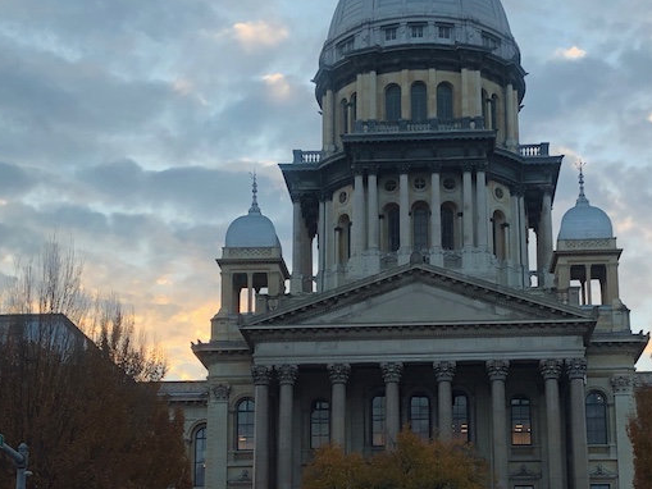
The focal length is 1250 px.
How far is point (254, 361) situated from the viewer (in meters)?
72.9

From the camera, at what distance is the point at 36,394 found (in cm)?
3675

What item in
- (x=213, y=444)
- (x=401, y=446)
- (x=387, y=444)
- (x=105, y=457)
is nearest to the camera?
(x=105, y=457)

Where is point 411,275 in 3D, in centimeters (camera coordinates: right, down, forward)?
(490, 182, 7116)

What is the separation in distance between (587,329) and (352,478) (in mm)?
26538

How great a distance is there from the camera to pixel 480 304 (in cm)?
7094

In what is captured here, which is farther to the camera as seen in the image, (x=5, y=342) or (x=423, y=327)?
(x=423, y=327)

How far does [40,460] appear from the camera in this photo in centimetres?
3550

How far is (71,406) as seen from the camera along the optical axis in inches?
1434

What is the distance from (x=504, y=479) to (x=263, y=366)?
1513cm

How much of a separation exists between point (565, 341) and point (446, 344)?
22.3 ft

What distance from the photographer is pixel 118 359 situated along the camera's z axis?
132 feet

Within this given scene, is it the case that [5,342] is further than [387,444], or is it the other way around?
[387,444]

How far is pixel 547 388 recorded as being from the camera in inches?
2734

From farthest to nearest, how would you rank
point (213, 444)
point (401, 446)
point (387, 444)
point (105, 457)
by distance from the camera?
point (213, 444) > point (387, 444) > point (401, 446) > point (105, 457)

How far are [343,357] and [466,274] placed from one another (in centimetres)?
891

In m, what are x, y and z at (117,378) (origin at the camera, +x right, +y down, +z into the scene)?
(-6.45, 4.17, 38.84)

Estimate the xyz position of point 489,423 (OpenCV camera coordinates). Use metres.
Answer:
(9.66, 10.53, 72.64)

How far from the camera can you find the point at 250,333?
71821 millimetres

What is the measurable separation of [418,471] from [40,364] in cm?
1676

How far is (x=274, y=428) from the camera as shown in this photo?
2876 inches

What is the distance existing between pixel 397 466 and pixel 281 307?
24706 millimetres
